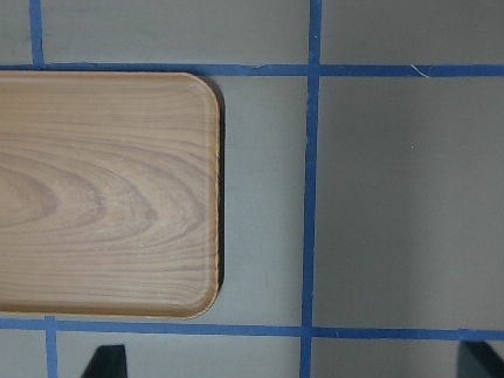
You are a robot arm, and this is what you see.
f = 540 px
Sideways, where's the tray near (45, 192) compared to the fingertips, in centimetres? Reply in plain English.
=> The TCP must translate sideways to align with the tray near (45, 192), by 20 centimetres left.
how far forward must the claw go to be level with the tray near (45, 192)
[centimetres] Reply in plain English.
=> The forward offset of the tray near (45, 192) from the gripper's fingertips along the gripper's pointing direction is 33 centimetres.
